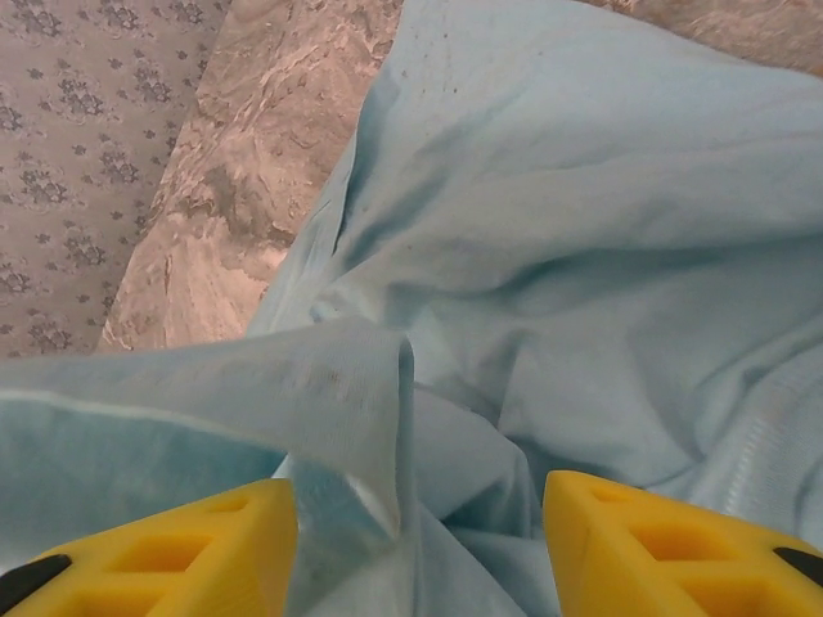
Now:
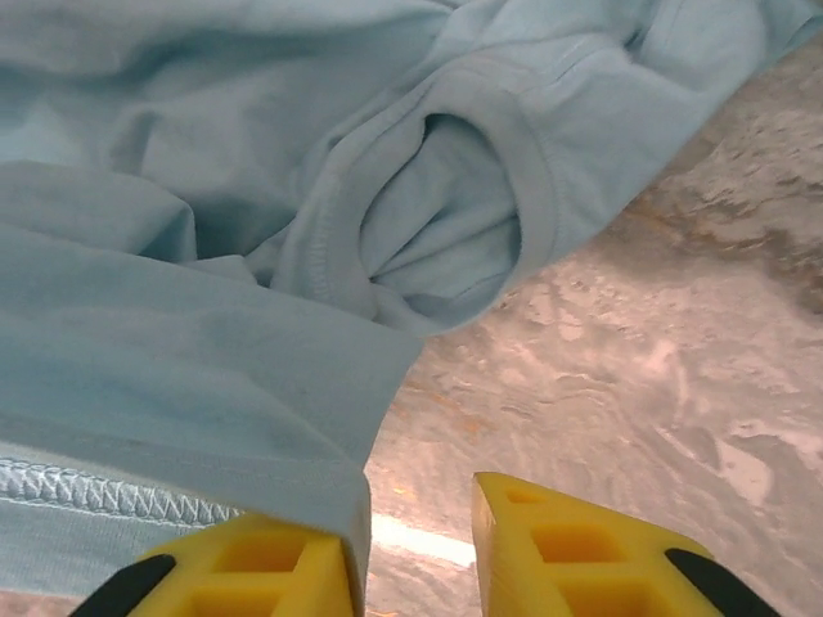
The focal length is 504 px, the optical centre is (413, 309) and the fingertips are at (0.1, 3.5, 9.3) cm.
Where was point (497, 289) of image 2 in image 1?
out of view
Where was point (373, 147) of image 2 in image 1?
[819, 387]
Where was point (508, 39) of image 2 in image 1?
out of view
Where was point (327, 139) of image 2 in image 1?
[739, 370]
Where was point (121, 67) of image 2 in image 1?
[499, 283]
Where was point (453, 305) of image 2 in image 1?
out of view
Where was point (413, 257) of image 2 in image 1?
out of view
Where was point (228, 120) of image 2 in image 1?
[610, 340]
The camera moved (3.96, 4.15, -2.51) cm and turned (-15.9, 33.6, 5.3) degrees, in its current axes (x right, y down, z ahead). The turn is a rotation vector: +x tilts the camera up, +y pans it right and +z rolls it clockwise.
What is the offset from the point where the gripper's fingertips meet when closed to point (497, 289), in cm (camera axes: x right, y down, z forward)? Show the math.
In image 1: out of view, so can't triangulate
Depth ≈ 23.1 cm
Right of the camera = (x - centre x) · depth / focal length = (497 - 413) · 23.1 / 504 = 3.9 cm
Down from the camera = (y - centre y) · depth / focal length = (289 - 309) · 23.1 / 504 = -0.9 cm
Offset = (right, down, depth) - fingertips = (3.9, -0.9, 23.1) - (0.1, 3.5, 9.3) = (3.8, -4.4, 13.8) cm
Between the fingers? no
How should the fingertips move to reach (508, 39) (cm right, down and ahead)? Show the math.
In image 1: out of view, so can't triangulate
Depth ≈ 21.1 cm
Right of the camera = (x - centre x) · depth / focal length = (508 - 413) · 21.1 / 504 = 4.0 cm
Down from the camera = (y - centre y) · depth / focal length = (39 - 309) · 21.1 / 504 = -11.3 cm
Offset = (right, down, depth) - fingertips = (4.0, -11.3, 21.1) - (0.1, 3.5, 9.3) = (3.9, -14.8, 11.8) cm
Between the fingers? no
